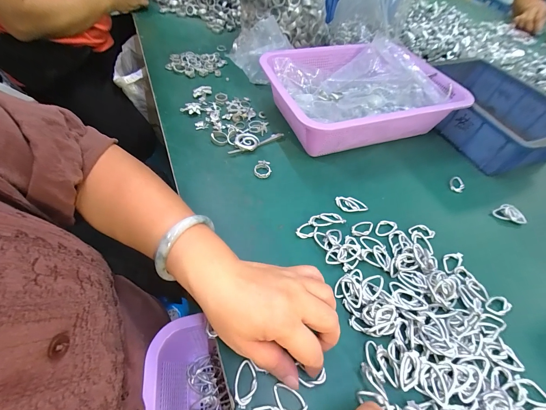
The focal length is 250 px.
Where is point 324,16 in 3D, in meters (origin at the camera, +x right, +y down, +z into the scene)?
(0.108, -0.394, 0.522)

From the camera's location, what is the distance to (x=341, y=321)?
25.5 centimetres

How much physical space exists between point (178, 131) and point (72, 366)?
342 millimetres

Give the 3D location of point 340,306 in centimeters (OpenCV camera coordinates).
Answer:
(7.1, 10.7, 26.4)

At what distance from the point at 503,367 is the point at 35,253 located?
0.391m

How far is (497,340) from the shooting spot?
248mm

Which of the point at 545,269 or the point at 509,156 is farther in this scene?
the point at 509,156

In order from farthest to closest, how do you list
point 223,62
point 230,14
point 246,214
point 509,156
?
1. point 230,14
2. point 223,62
3. point 509,156
4. point 246,214

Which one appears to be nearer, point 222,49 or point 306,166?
point 306,166

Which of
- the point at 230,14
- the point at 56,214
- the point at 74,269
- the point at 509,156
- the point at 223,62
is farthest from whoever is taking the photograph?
the point at 230,14

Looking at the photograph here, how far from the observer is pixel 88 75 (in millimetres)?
736

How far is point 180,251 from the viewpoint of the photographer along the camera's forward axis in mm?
216

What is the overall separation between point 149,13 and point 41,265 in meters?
0.791

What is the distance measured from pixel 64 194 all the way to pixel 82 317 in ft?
0.341

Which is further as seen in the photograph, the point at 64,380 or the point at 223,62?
the point at 223,62

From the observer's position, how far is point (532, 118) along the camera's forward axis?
0.452m

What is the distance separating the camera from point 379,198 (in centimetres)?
36.4

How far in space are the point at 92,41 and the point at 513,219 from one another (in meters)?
1.050

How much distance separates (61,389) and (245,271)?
13.1 centimetres

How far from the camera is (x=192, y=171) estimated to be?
367 millimetres

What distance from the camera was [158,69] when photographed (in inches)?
20.44

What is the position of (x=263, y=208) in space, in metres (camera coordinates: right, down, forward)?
(-0.013, 0.005, 0.334)

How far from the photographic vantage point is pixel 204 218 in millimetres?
244
